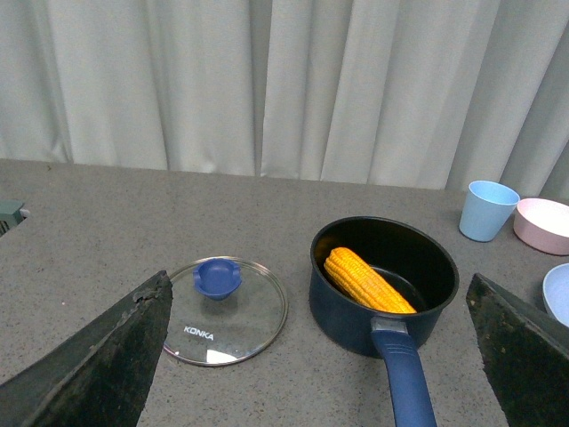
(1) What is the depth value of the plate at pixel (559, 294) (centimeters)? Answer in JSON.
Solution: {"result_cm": 48.7}
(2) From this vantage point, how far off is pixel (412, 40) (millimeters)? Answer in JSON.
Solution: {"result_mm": 593}
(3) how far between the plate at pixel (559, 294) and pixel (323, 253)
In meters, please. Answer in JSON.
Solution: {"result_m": 0.339}
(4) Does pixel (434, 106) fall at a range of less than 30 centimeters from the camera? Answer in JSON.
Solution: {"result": false}
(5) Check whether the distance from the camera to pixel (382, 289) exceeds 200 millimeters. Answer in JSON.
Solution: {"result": true}
